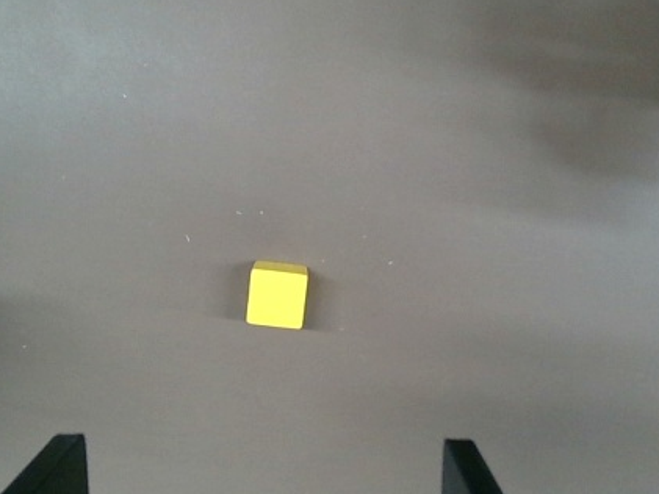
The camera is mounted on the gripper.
To be level with the yellow block @ (279, 296), the gripper must still advance 34.9 cm.
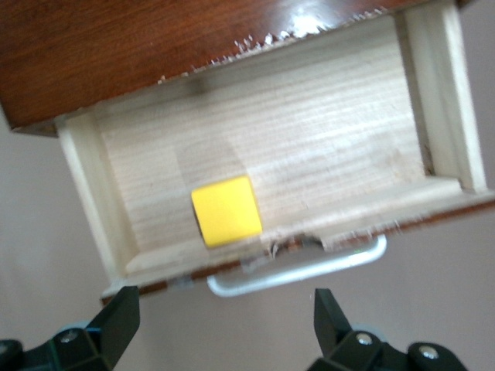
To be level with the handle @ (298, 267), the gripper must still advance 12.0 cm.
